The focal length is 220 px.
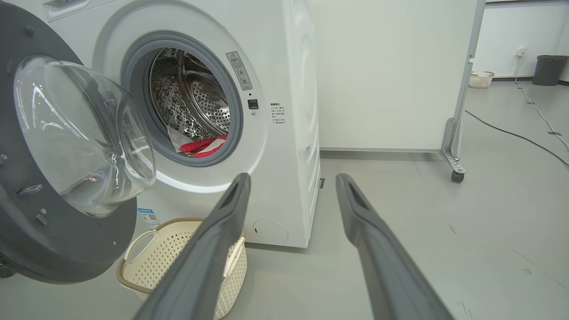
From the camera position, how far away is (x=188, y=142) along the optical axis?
25.98 inches

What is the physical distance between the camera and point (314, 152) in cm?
73.2

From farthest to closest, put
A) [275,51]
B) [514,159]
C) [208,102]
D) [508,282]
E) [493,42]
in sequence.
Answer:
1. [493,42]
2. [514,159]
3. [208,102]
4. [508,282]
5. [275,51]

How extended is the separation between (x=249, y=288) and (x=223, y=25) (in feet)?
2.06

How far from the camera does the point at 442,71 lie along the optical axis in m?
0.86

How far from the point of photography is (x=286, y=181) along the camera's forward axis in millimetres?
557

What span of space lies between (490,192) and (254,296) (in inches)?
38.92

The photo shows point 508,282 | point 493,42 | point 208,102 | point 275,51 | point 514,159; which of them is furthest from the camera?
point 493,42

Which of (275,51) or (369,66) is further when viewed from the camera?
(369,66)

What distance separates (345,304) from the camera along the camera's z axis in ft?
1.79

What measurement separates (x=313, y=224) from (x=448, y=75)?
31.63 inches

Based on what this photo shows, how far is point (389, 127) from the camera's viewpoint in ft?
3.40

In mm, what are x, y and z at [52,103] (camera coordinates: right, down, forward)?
(-315, -97, 287)

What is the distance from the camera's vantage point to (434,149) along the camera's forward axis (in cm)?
105.2

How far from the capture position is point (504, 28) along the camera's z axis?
215.4 cm

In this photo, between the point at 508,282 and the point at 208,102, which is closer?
the point at 508,282

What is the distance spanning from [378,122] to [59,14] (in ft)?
3.66

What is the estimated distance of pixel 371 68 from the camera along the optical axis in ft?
3.00

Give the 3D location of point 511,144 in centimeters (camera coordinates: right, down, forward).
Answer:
(128.2, -17.2, 118.9)

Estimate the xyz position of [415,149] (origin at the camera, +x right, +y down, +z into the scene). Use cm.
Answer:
(64.5, -12.7, 107.1)

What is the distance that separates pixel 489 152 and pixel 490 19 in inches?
81.58

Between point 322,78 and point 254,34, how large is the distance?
644 mm

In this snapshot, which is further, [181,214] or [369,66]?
[369,66]
